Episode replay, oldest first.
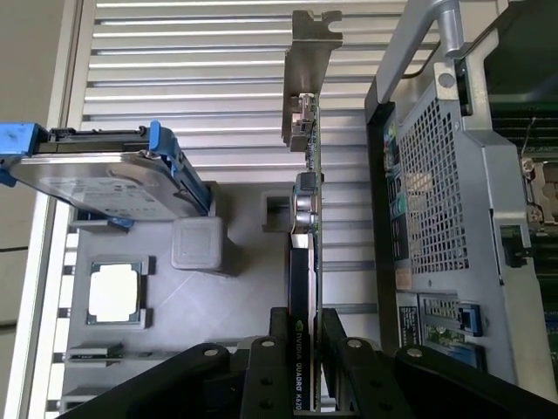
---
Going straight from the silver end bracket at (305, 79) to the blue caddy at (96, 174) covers 13.9 cm.
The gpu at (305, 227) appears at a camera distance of 15.8 cm.
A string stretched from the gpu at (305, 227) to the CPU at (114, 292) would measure 22.4 cm.
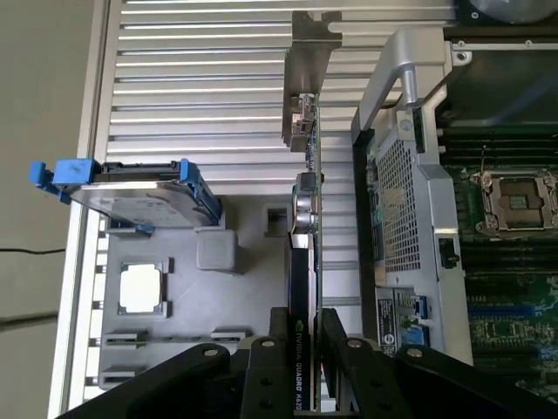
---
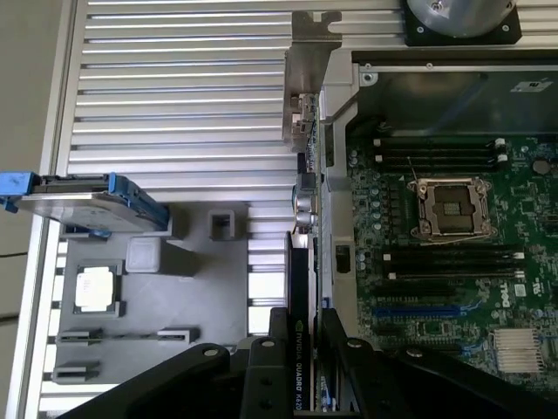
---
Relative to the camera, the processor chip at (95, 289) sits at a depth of 38.9 cm.
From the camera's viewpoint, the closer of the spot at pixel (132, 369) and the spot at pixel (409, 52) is the spot at pixel (409, 52).
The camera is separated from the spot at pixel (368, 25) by 48.1 cm.
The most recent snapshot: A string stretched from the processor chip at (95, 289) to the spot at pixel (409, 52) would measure 39.9 cm.
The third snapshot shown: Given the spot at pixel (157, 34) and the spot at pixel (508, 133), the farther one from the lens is the spot at pixel (157, 34).
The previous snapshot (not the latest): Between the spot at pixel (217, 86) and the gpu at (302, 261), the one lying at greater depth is the spot at pixel (217, 86).
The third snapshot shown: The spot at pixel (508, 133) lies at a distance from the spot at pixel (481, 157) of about 4.5 cm.
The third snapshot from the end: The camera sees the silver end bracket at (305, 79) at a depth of 17.0 cm.
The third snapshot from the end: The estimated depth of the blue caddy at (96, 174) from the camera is 21.1 cm.
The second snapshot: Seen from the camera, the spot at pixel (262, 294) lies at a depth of 37.8 cm.
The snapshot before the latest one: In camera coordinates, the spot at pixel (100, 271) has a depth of 39.3 cm.
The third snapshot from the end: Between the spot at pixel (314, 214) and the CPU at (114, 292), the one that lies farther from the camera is the CPU at (114, 292).
